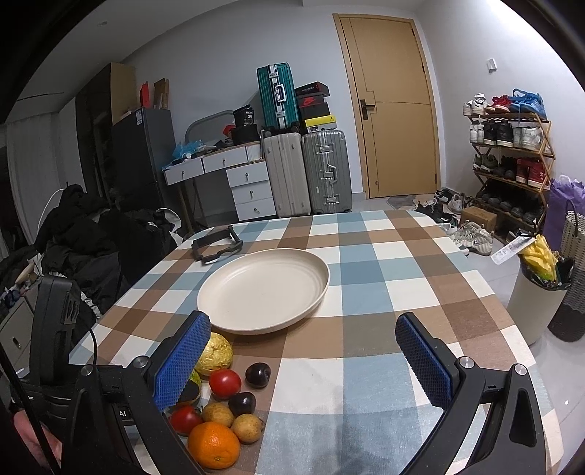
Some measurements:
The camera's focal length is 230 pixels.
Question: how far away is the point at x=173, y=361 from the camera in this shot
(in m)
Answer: 0.070 m

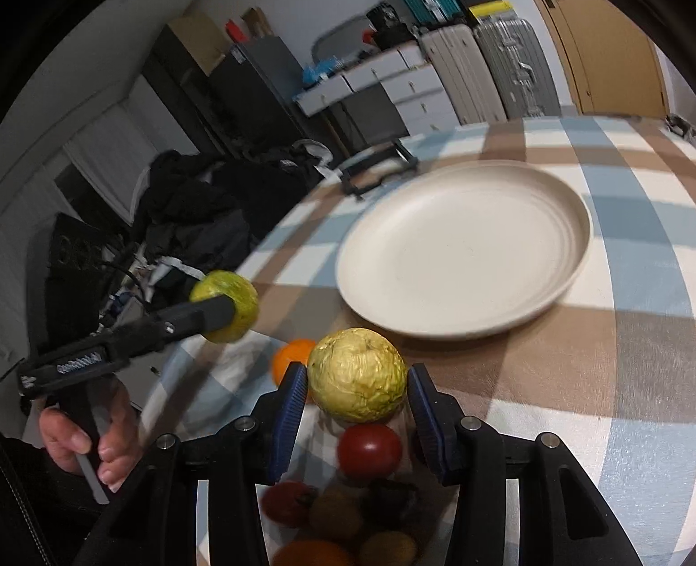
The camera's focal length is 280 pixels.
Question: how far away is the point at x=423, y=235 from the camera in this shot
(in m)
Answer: 0.233 m

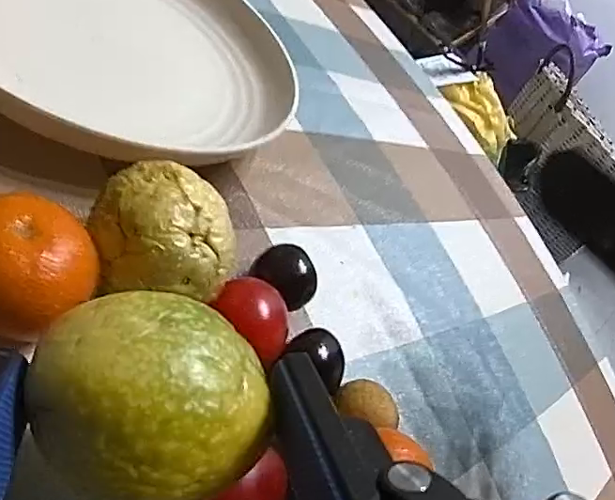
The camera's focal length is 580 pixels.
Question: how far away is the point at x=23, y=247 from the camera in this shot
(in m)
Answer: 0.131 m

